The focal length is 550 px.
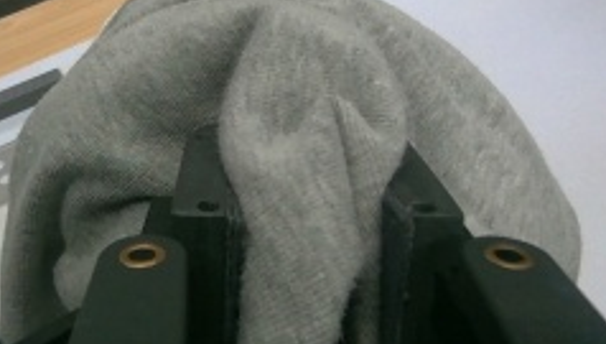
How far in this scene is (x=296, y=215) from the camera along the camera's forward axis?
0.08 m

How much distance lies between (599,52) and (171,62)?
461 millimetres

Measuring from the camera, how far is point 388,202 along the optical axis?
0.09 m

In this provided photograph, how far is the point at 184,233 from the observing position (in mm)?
79

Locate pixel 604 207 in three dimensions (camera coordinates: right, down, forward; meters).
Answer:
(0.200, 0.023, 0.394)

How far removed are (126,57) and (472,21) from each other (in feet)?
1.42

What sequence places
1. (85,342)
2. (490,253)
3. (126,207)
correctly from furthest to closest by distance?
1. (126,207)
2. (490,253)
3. (85,342)

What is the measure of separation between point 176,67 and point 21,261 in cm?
5.6

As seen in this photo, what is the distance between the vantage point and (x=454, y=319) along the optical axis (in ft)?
0.25

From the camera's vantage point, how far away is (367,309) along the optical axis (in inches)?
3.50

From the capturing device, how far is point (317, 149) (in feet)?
0.29

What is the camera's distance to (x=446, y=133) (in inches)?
4.64

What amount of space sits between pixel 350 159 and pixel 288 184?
0.50 inches

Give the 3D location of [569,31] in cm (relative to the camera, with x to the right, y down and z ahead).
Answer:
(22.2, -11.9, 48.3)

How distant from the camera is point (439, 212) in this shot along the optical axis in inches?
3.26

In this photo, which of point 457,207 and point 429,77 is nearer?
point 457,207

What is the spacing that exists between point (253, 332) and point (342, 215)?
22mm

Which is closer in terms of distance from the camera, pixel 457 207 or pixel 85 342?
pixel 85 342

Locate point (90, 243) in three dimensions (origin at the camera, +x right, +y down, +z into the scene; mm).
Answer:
(-44, 15, 112)

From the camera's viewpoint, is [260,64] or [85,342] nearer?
[85,342]

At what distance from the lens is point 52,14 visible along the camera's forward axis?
498 millimetres

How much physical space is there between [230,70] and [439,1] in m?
0.44

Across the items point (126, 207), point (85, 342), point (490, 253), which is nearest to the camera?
point (85, 342)
